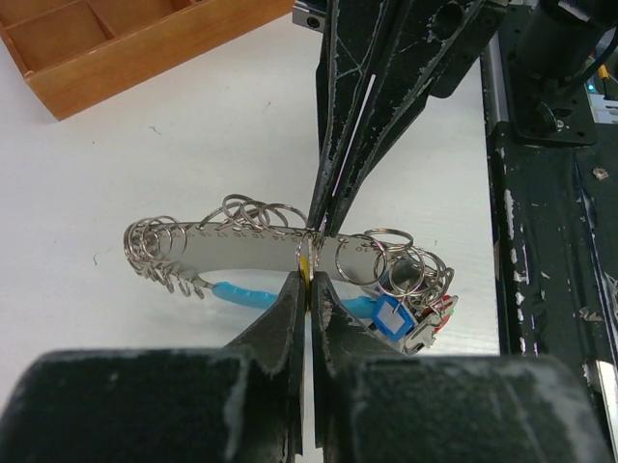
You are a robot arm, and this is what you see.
> Compared with the surface at (385,82), is the surface at (347,255) closer to the camera? Answer yes or no.
No
> How much more depth does the surface at (517,113) have than the surface at (312,265), in inches? Round it. Tell me briefly.
Roughly 8 in.
> How far away does the surface at (52,122) sit from the point where this was shot, in inches? Round it. Tell me briefly.
Close to 14 in.
> What's the distance from my viewpoint to the surface at (15,159), in inches? Round it. Tell me briefly.
14 in.
> Would you say the surface at (90,118) sits under 8.7 in away from the camera? Answer yes or no.
No
> Please compute the straight-line distance between the surface at (385,82) and the surface at (52,122). Give it in inches. Round it. Tell me briefly.
~15 in
> Estimate the true distance between the surface at (312,265) and the surface at (15,159). Give it in inches. Round it. Tell me briefly.
About 14 in apart.
> How far from the surface at (517,113) is the surface at (347,255), in inches? Round it. Tell me briefly.
~11 in
